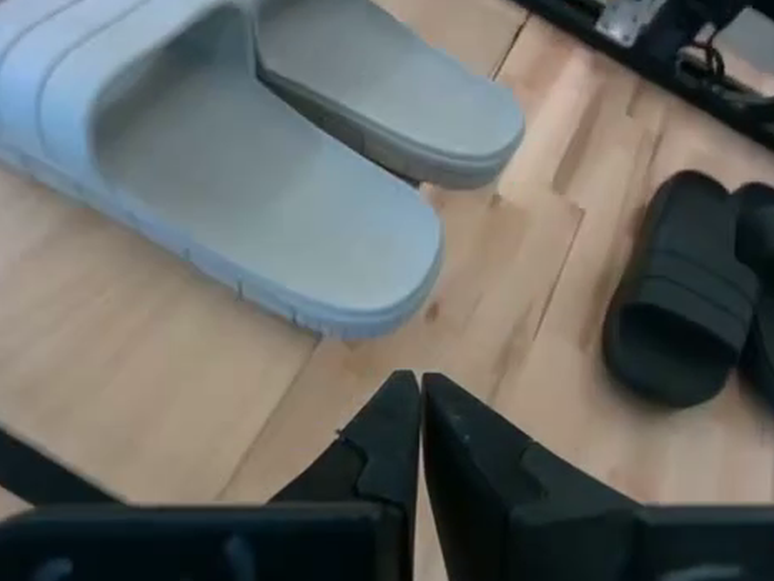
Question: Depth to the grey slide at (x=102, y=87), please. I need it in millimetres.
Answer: 221 mm.

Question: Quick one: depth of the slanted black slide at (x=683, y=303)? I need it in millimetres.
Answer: 470 mm.

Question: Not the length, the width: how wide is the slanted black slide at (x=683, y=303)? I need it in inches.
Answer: 4.5 in.

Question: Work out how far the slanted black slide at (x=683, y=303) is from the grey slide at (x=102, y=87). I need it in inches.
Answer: 18.4 in.

